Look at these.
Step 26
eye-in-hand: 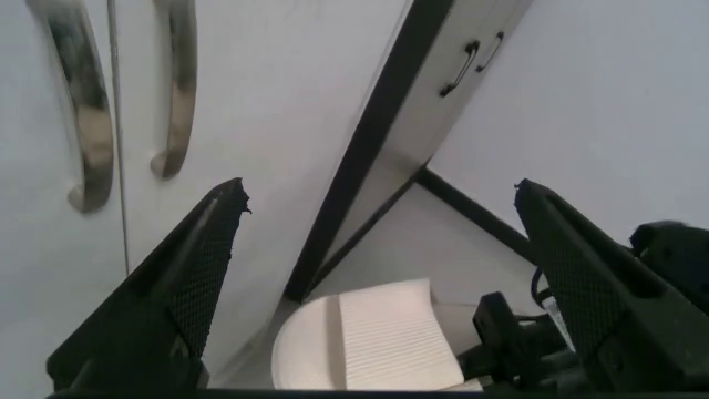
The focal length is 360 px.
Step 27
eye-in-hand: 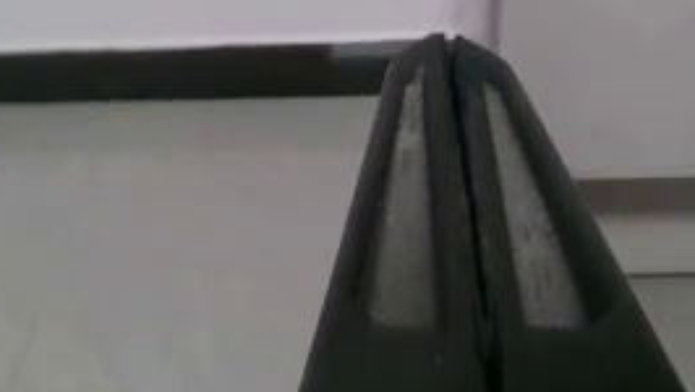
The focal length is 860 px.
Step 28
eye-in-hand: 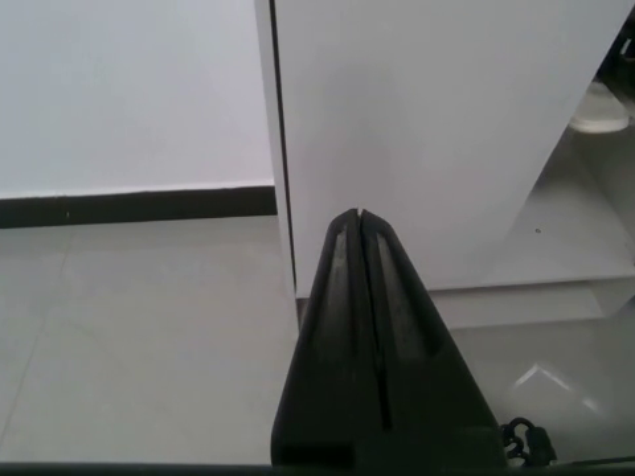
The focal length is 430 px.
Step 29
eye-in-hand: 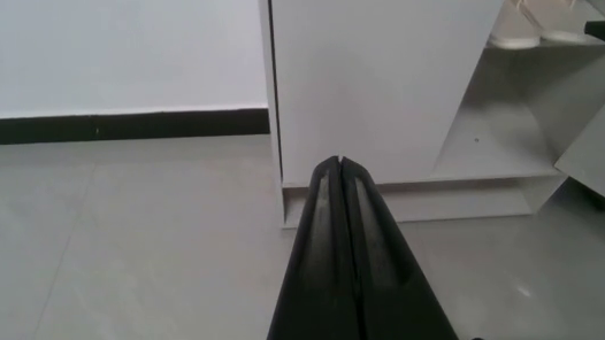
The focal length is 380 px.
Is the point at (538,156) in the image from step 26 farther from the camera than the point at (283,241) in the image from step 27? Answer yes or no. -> yes
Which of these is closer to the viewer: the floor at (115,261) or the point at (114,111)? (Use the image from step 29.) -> the floor at (115,261)
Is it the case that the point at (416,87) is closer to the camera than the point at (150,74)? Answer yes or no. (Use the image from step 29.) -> yes
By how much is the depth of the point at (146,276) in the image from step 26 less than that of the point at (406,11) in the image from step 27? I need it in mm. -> 689 mm
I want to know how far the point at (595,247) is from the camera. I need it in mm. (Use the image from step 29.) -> 634 mm
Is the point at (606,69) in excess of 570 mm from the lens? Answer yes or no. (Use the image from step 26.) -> yes
